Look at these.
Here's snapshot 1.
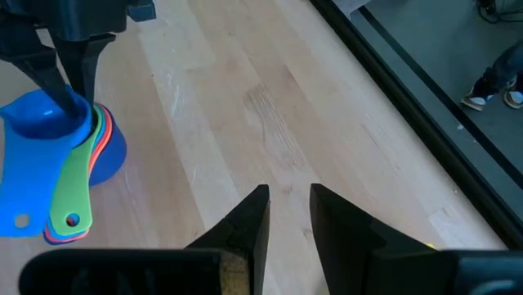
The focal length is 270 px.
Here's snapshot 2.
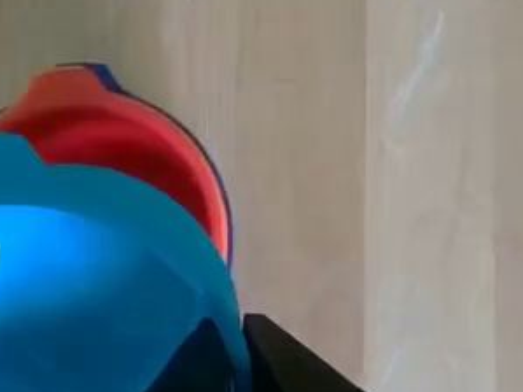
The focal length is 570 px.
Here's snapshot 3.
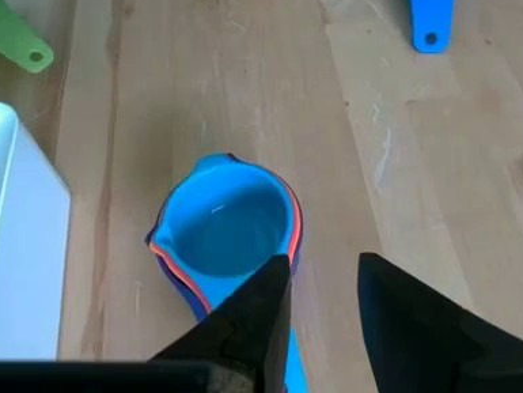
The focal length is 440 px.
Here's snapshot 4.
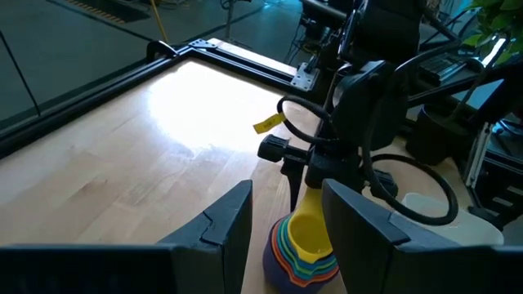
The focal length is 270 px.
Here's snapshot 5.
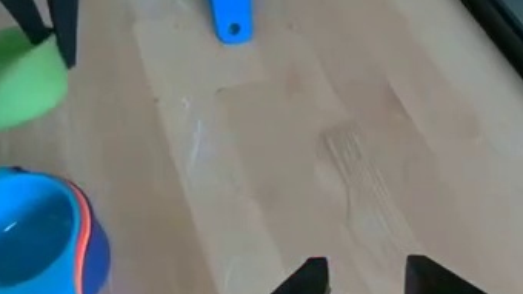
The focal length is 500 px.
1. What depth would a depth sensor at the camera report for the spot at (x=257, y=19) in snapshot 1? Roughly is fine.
around 44 centimeters
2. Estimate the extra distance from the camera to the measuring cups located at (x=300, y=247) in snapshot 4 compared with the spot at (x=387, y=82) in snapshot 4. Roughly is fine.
around 6 centimeters
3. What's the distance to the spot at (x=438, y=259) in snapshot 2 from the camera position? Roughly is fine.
around 22 centimeters
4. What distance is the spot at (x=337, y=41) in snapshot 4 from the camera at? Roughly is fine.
around 57 centimeters
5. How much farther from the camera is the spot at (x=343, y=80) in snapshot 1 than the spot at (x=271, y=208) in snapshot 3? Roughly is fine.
13 centimeters
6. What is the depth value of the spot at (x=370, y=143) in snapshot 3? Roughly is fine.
around 33 centimeters
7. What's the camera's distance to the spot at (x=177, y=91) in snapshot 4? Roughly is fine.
around 57 centimeters
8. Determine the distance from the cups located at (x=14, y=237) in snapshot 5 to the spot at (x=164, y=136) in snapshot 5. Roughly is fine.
around 13 centimeters
